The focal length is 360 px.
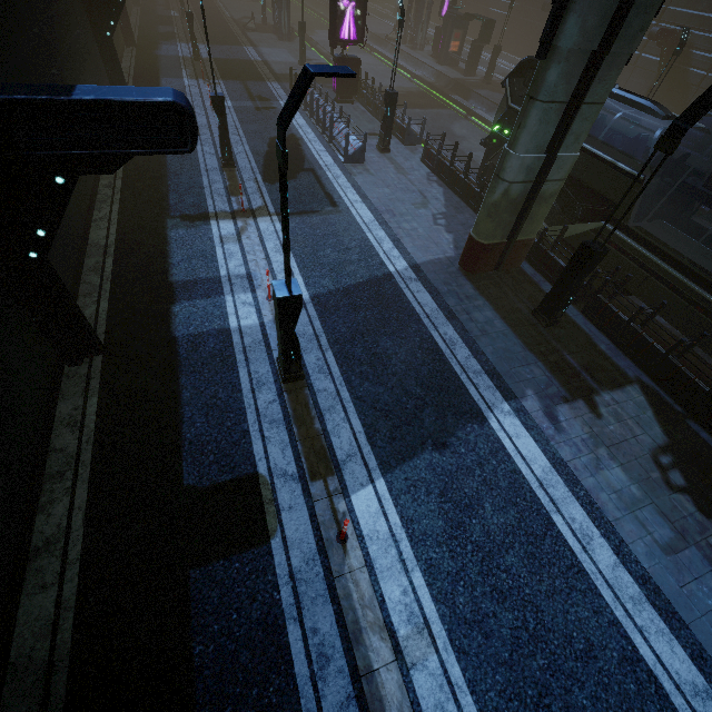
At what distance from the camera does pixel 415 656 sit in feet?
17.1

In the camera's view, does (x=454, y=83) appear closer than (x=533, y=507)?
No

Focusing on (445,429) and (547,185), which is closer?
(445,429)

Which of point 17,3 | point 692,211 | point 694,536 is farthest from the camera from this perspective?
point 692,211

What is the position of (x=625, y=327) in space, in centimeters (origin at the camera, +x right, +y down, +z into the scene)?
(741, -78, 977)

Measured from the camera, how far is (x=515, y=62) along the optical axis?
3797 cm

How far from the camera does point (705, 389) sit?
833 cm

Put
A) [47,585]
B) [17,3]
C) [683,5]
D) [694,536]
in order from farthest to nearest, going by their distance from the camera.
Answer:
[683,5] > [17,3] > [694,536] > [47,585]

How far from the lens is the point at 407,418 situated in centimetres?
780

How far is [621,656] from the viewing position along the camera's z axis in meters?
5.45

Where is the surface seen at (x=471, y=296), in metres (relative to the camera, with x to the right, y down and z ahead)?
(3.52, -1.82, 10.88)

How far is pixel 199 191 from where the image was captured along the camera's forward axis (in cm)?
1323

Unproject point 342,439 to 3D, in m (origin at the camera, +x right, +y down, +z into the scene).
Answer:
(-0.29, 1.73, 7.31)

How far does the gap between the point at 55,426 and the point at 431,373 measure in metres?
7.91

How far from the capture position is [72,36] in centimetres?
1315

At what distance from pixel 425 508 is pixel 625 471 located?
14.9ft

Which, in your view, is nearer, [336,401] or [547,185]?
[336,401]

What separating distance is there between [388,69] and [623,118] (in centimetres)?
2100

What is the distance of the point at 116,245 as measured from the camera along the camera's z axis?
1066cm

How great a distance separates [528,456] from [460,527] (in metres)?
2.30

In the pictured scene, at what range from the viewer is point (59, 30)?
11.8m

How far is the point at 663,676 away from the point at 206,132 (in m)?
22.6

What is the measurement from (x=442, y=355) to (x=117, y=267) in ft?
30.5
